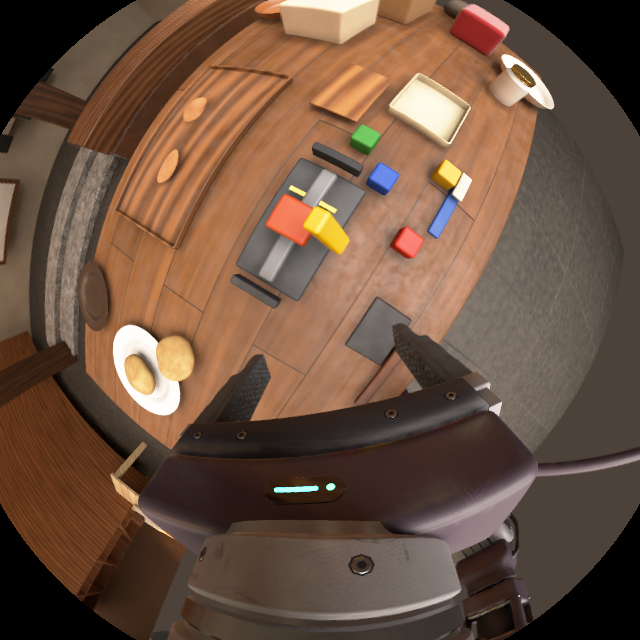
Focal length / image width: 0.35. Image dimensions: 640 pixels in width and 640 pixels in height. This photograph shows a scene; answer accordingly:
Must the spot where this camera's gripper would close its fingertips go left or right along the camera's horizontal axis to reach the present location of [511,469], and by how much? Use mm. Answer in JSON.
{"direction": "right", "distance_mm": 33}

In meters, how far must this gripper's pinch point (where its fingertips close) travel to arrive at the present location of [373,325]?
0.256

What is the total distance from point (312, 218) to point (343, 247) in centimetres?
8.9

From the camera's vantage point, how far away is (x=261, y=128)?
334mm

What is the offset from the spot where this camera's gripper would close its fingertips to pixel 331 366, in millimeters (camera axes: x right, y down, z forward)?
(16, 68, 270)

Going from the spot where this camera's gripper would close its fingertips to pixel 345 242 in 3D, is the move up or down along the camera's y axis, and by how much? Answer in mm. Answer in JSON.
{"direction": "up", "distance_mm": 130}

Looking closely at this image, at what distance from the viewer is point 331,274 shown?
0.408m

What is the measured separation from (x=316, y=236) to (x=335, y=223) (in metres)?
0.026

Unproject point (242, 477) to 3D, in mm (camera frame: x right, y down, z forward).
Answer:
(-21, 42, 47)

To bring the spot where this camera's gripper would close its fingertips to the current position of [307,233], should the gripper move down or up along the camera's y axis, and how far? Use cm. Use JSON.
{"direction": "up", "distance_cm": 15.4}

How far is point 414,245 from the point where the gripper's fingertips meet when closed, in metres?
0.278

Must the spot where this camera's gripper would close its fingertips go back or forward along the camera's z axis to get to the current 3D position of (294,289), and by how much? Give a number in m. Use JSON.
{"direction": "forward", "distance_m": 0.207}

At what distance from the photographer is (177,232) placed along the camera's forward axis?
1.275 feet

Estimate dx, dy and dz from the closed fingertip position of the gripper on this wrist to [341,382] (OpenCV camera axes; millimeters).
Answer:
(38, 106, 278)

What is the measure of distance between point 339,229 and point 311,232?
4.5 cm

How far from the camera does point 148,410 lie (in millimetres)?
503

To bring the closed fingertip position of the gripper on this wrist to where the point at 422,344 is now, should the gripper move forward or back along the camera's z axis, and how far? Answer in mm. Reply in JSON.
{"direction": "back", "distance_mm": 59}

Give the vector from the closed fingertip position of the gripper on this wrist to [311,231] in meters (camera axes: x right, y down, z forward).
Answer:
(-0.016, -0.116, 0.027)

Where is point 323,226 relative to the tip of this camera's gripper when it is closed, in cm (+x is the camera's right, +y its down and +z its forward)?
(-0.4, -12.1, 2.4)

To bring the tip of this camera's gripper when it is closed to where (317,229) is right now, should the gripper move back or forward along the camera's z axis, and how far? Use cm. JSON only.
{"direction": "forward", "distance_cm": 2.3}
